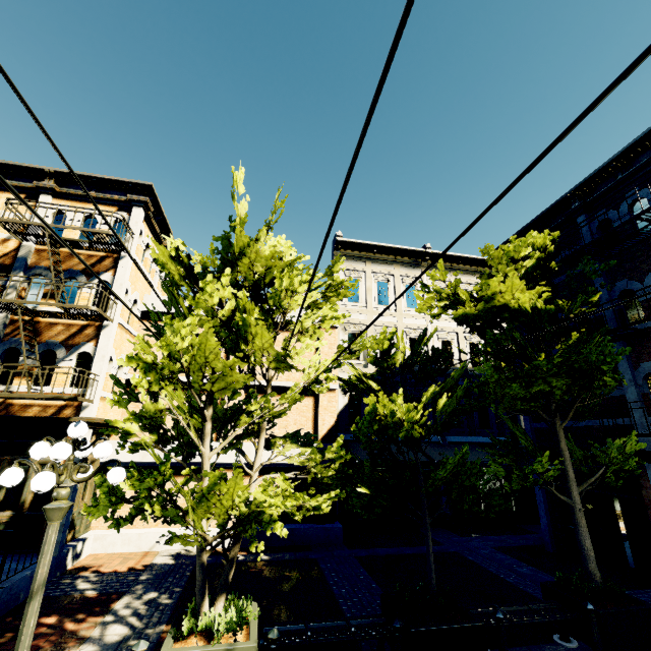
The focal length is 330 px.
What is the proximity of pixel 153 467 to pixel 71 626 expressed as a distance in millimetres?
5604

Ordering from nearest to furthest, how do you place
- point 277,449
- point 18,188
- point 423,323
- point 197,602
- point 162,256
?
1. point 197,602
2. point 162,256
3. point 277,449
4. point 18,188
5. point 423,323

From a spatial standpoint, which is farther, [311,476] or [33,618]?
[311,476]

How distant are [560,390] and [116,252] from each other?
13.6 metres

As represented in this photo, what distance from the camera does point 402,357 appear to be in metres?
7.23

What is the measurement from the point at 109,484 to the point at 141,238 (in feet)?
35.0

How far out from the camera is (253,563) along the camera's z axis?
9.77m

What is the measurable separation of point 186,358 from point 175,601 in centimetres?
624

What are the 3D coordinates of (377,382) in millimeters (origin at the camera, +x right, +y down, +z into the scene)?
(1334, 1464, 8289)

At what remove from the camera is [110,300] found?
1030 cm

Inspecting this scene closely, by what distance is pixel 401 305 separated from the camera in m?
17.0

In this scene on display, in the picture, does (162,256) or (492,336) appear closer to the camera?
(162,256)

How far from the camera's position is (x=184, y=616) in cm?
506

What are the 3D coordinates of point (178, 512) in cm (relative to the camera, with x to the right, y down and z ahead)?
(-231, 293, 511)

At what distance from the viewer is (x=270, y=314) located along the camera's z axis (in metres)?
6.72

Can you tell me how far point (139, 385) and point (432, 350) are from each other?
613cm

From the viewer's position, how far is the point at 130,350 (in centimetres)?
1252

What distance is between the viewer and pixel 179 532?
10883 millimetres

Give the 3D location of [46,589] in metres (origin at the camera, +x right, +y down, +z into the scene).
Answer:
(-6.69, 6.32, 7.80)

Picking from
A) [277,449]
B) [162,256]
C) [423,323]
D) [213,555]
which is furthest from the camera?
[423,323]

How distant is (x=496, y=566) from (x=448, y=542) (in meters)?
2.39

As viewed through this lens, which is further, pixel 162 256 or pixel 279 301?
pixel 162 256

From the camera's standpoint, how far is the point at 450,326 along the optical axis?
17.3 meters
